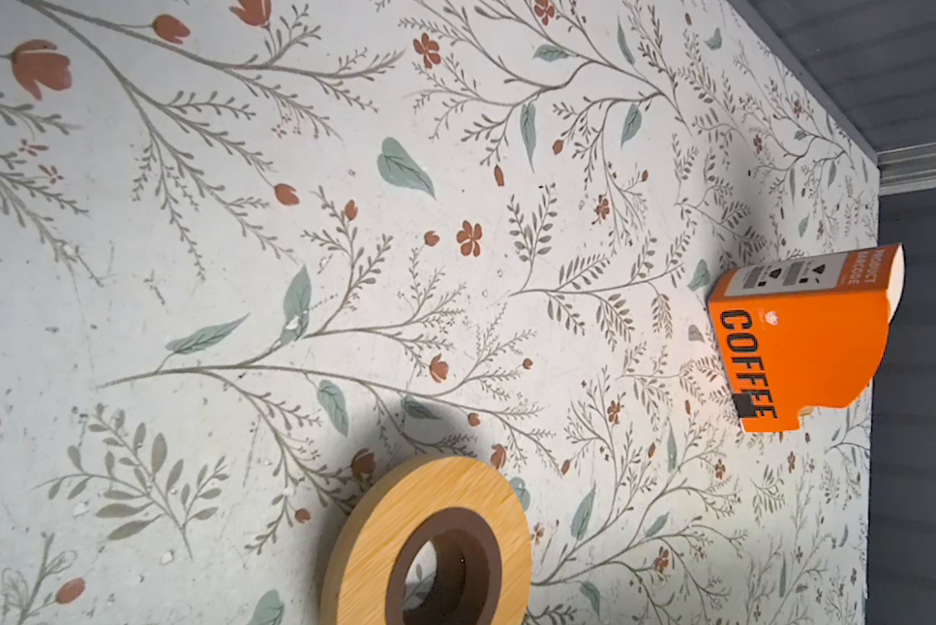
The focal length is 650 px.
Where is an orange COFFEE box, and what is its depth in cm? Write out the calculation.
Position in the image: (801, 315)
Edge pixels: (721, 354), (886, 331)
Size in pixels = sqrt((886 - 721)^2 + (354 - 331)^2) = 167 px
Physical size: about 10.6 cm
Distance from the camera = focal length * physical size / size in pixels = 650 * 10.6 / 167 = 41.3 cm
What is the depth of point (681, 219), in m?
0.448
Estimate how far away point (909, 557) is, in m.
0.747
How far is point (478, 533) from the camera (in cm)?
28.0
